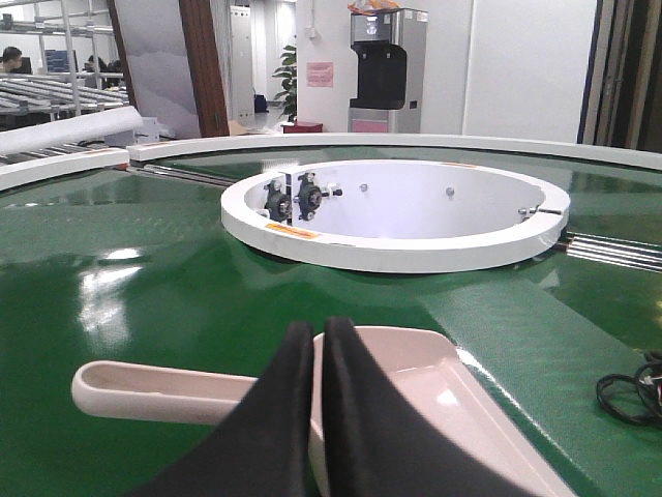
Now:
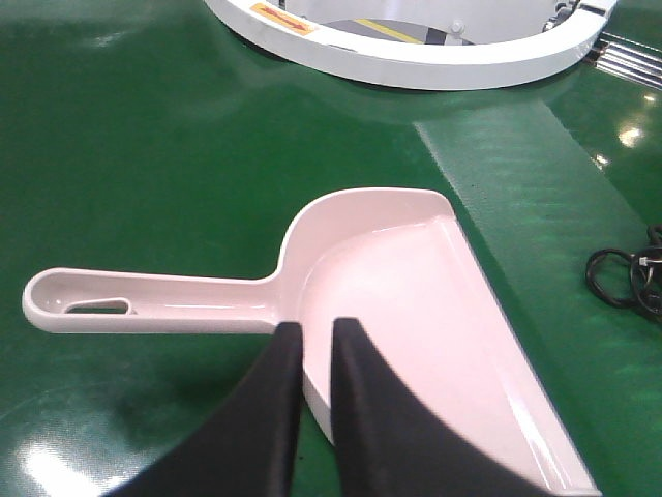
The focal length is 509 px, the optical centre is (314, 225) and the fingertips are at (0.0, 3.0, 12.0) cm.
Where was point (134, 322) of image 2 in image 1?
[167, 403]
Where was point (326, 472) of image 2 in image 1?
out of view
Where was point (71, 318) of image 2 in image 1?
[112, 394]
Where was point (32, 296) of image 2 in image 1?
[82, 377]
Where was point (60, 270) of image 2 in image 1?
[105, 365]
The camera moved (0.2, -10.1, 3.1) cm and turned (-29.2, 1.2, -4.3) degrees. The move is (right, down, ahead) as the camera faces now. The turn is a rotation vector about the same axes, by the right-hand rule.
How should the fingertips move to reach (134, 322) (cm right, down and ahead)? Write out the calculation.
Match in image 1: (167, 403)
Lens distortion: small
Without the rotation = (167, 403) rotated by (29.2, -1.2, 4.3) degrees = (158, 125)
Parallax in y = 125 − 322 = -197 px
Pixels from centre = 125 − 225 = -100 px
Depth = (focal length × move down − pixels from centre × move ahead) / parallax = (509 × (-10.1) − (-100) × 3.1) / (-197) = (-5140.9 − (-310)) / (-197) = -4830.9 / (-197) = 24.5 cm
Right of the camera ≈ -8.5 cm
Down from the camera ≈ 4.6 cm
From the fingertips = (right, down, depth) − fingertips = (-8.5, 4.6, 24.5) − (0.0, 3.0, 12.0) = (-8.5, 1.6, 12.5) cm
Between the fingers? no
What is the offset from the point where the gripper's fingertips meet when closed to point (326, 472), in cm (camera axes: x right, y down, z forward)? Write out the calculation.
Match in image 1: out of view, so can't triangulate
Estimated depth ≈ 28.5 cm
Right of the camera = (x − centre x) × depth / focal length = (326 − 314) × 28.5 / 509 = 0.7 cm
Down from the camera = (y − centre y) × depth / focal length = (472 − 225) × 28.5 / 509 = 13.8 cm
From the fingertips = (right, down, depth) − fingertips = (0.7, 13.8, 28.5) − (0.0, 3.0, 12.0) = (0.7, 10.8, 16.5) cm
Between the fingers? no
